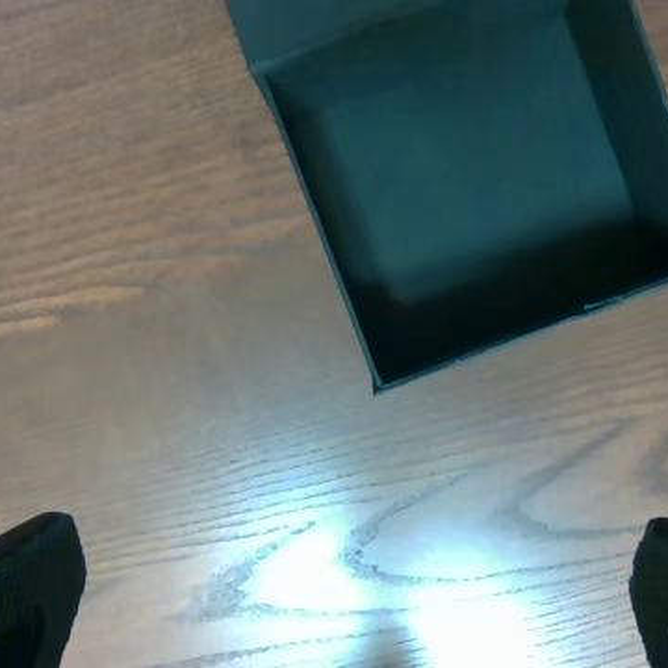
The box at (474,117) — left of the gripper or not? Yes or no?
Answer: No.
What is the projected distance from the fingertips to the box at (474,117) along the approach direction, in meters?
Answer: Depth-wise, along the approach, the box at (474,117) lies in front of the fingers by 0.340 meters.
